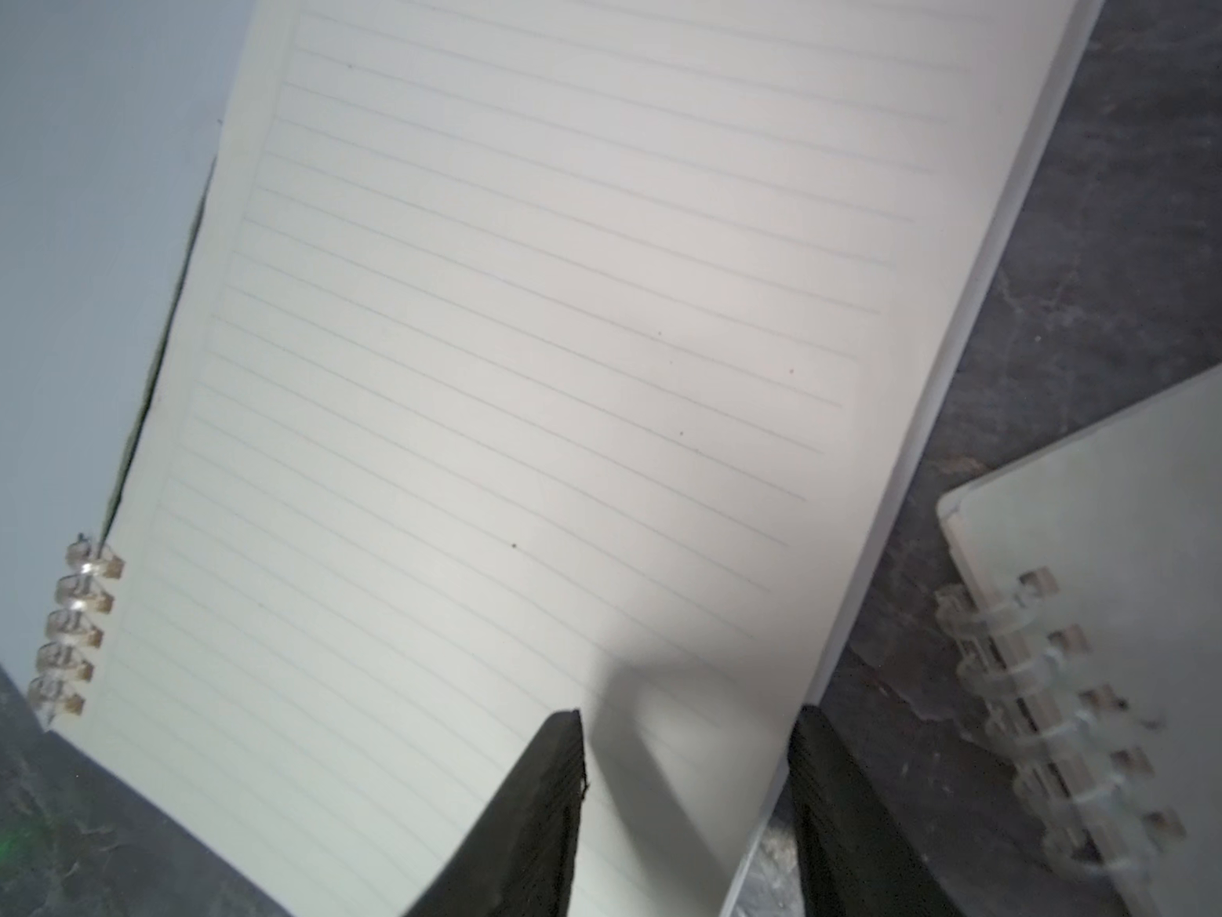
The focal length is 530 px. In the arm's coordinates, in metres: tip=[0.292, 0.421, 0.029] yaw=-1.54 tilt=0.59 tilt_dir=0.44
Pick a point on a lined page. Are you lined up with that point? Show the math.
Lined page: at (553, 326)
Where the gripper would land: (701, 728)
Offset right in the image ~ -0.032 m
Offset up in the image ~ 0.078 m
Image right, in the arm's axes = (cos(yaw), sin(yaw)) = (cos(-1.54), sin(-1.54)) = (0.031, -1.000)
Image up, in the arm's axes = (-sin(yaw), cos(yaw)) = (1.000, 0.031)
Move = offset right * image right + offset up * image up = -0.032 * (0.031, -1.000) + 0.078 * (1.000, 0.031) = (0.077, 0.034) m
Goal = tip + move = (0.292, 0.421) + (0.077, 0.034) = (0.369, 0.455) m
Length of the move = sqrt(0.077**2 + 0.034**2) = 0.084 m
Lined up (within 0.02 m)? 0.084 >= 0.02, so no
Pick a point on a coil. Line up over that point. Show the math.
Coil: at (74, 627)
Where the gripper would land: (701, 728)
Offset right in the image ~ -0.191 m
Offset up in the image ~ 0.007 m
Image right, in the arm's axes = (cos(yaw), sin(yaw)) = (cos(-1.54), sin(-1.54)) = (0.031, -1.000)
Image up, in the arm's axes = (-sin(yaw), cos(yaw)) = (1.000, 0.031)
Move = offset right * image right + offset up * image up = -0.191 * (0.031, -1.000) + 0.007 * (1.000, 0.031) = (0.001, 0.191) m
Goal = tip + move = (0.292, 0.421) + (0.001, 0.191) = (0.293, 0.612) m
Length of the move = sqrt(0.001**2 + 0.191**2) = 0.191 m
Lined up already (within 0.02 m)? 0.191 >= 0.02, so no
